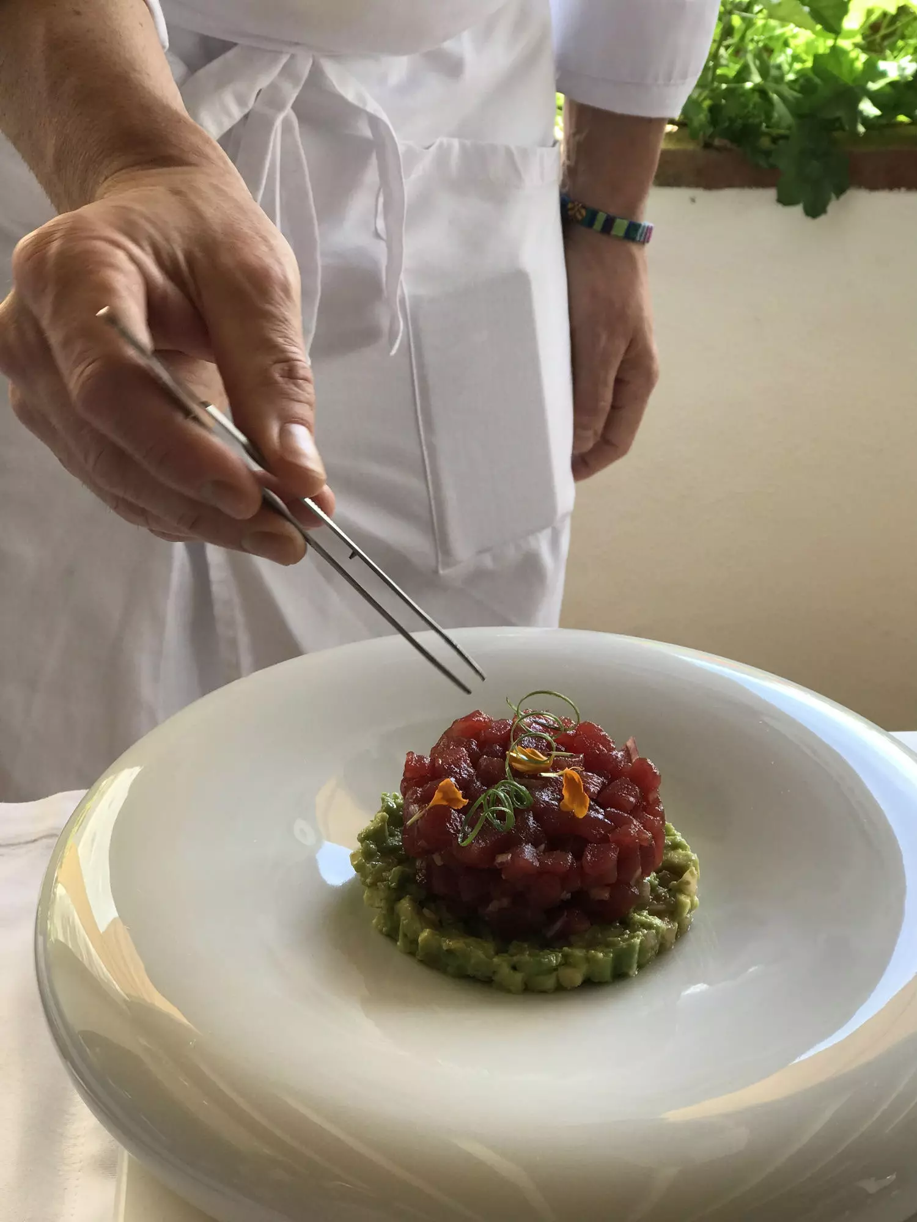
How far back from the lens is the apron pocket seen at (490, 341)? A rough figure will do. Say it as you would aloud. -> Eight hundred sixty-eight millimetres.
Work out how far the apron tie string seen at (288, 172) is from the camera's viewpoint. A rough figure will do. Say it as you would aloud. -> Eight hundred two millimetres.
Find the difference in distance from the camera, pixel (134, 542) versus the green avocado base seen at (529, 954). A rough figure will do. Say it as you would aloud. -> Two hundred thirty-eight millimetres.
